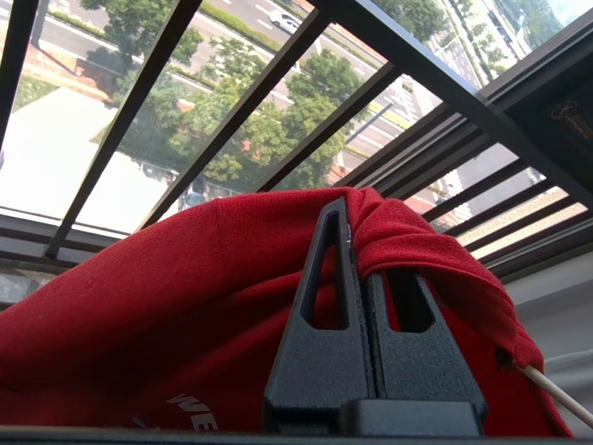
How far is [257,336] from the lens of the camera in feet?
0.482

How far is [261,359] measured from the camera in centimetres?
15.0

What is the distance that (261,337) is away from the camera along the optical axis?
147 millimetres

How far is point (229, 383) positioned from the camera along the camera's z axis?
0.509 feet

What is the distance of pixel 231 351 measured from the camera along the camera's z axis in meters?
0.149

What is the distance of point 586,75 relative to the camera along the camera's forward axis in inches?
12.47

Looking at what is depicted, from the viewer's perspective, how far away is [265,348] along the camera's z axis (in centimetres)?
14.8
